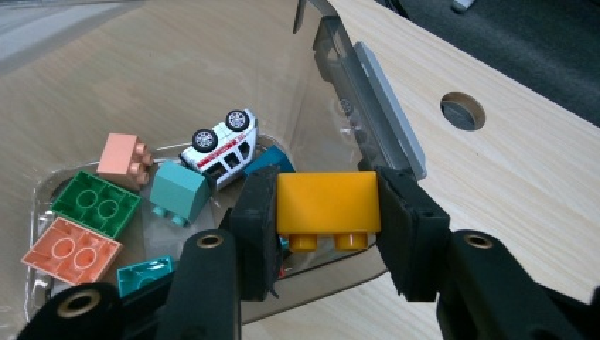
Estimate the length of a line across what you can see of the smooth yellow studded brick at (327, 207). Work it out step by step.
True size ≈ 1.9 cm
Opposite edges: (327, 174), (328, 236)
Apparent size = √((328 − 327)² + (236 − 174)²) = 62 px
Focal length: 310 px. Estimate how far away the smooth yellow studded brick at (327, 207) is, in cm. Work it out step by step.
Distance = focal length × true size / apparent size = 310 × 1.9 / 62 = 9.5 cm
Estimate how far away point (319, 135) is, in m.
0.202
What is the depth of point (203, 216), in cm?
23.6
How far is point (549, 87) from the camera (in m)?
1.284
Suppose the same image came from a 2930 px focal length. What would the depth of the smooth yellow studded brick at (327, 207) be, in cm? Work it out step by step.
Distance = focal length × true size / apparent size = 2930 × 1.9 / 62 = 89.8 cm
